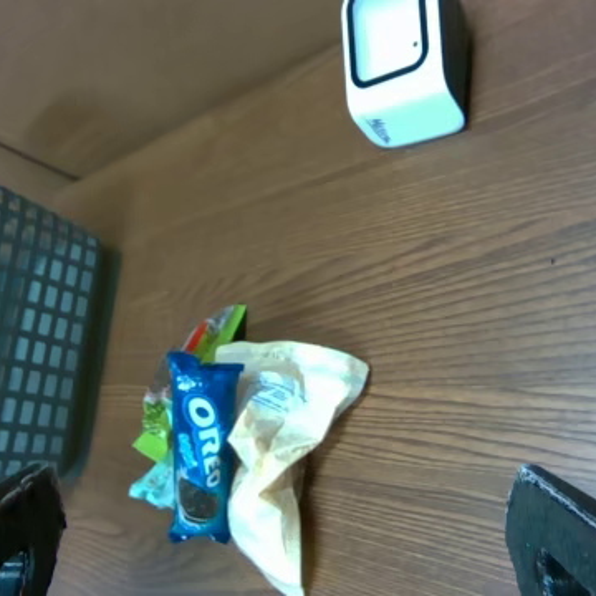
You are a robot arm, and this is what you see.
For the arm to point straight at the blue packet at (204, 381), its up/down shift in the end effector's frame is 16 centimetres down.
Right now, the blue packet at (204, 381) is 33 centimetres from the gripper tips.
